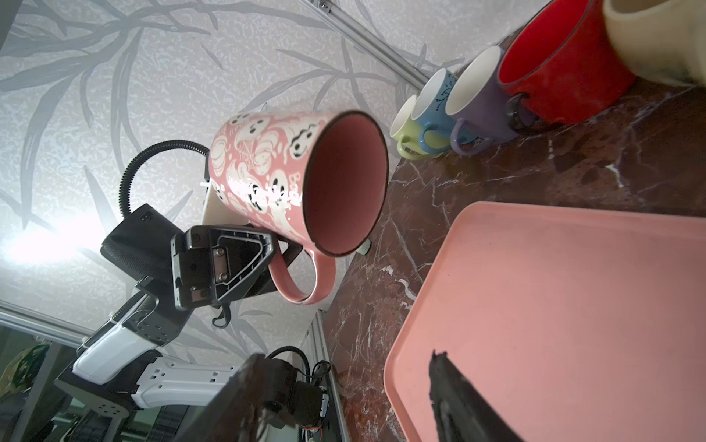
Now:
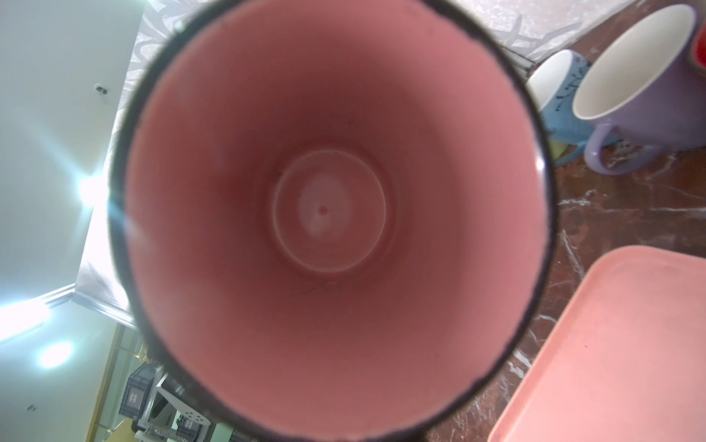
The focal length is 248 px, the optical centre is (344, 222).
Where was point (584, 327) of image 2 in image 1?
[448, 263]
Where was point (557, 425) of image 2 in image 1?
[429, 333]
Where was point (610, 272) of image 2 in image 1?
[464, 223]
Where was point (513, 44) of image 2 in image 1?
[422, 67]
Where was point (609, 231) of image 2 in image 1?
[466, 198]
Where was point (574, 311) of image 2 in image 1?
[443, 253]
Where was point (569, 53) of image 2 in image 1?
[444, 71]
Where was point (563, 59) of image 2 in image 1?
[440, 74]
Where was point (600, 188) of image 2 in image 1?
[464, 171]
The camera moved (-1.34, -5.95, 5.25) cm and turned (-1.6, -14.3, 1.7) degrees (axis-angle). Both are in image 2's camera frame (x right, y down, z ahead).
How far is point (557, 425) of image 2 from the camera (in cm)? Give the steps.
Match in image 1: (429, 333)
Lens distortion: small, but non-square pixels can throw off triangulation
Depth ≈ 23.6 cm
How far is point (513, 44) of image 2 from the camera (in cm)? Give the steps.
Match in image 1: (422, 67)
Lens distortion: small, but non-square pixels can throw off triangulation
Depth ≈ 56.9 cm
